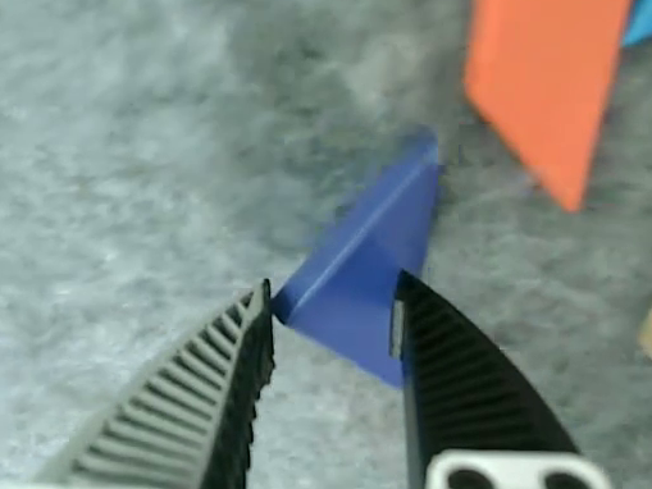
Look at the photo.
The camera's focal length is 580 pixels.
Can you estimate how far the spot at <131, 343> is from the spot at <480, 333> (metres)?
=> Somewhere around 0.087 metres.
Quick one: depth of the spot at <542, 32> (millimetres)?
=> Close to 104 millimetres.
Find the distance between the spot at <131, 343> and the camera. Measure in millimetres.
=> It's 146 millimetres away.
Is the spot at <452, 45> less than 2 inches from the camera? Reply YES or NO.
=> NO
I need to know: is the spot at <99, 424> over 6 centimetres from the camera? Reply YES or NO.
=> YES
